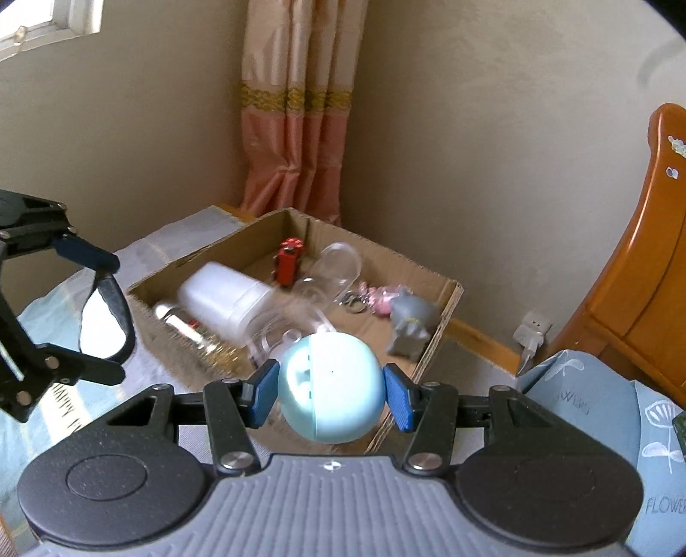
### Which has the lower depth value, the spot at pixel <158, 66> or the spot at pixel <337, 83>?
spot at pixel <158, 66>

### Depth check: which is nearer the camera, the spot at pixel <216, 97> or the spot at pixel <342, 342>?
spot at pixel <342, 342>

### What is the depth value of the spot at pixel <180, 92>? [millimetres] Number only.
515

